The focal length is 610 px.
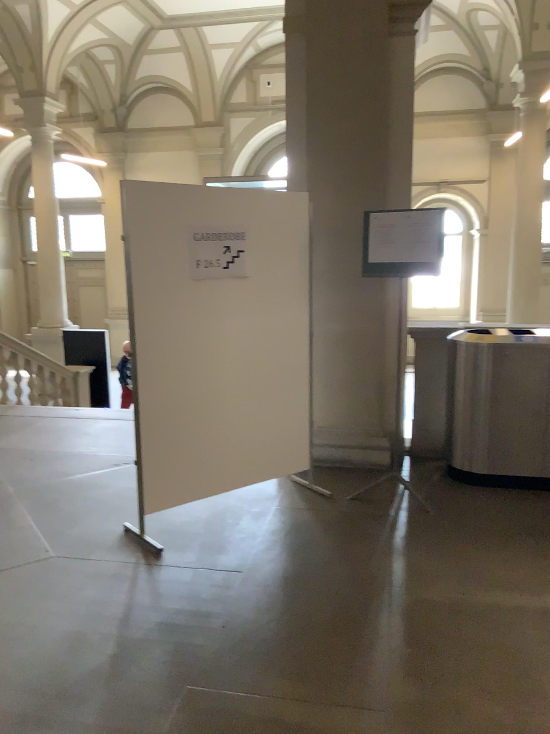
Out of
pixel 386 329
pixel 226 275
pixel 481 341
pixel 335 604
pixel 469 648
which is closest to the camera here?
pixel 469 648

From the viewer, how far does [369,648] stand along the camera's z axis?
95.4 inches

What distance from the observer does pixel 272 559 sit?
316 cm

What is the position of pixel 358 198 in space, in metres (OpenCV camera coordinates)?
(0.57, -1.17, 4.29)

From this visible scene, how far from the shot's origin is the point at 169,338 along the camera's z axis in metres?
3.35

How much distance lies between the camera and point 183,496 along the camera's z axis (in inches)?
141

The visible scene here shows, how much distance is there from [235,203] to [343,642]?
235 centimetres

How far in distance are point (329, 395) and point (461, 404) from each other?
960mm

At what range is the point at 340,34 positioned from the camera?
4.14m

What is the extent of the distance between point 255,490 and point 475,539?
1.43 meters

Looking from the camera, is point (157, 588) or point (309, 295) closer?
point (157, 588)

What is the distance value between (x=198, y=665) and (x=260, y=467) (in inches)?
64.0

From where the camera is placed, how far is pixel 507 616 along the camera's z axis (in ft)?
8.62

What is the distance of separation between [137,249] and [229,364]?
85cm

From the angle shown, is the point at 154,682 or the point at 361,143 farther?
the point at 361,143

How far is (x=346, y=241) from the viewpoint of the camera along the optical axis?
4344 millimetres

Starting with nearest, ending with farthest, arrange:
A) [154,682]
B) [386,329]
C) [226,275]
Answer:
[154,682]
[226,275]
[386,329]

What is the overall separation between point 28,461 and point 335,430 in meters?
2.34

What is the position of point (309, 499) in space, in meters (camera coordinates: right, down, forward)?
(0.21, 0.87, 3.95)

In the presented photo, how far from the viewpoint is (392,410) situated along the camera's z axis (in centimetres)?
451

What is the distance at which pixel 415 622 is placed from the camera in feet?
8.50

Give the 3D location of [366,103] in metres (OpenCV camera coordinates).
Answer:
(0.62, -1.80, 4.20)
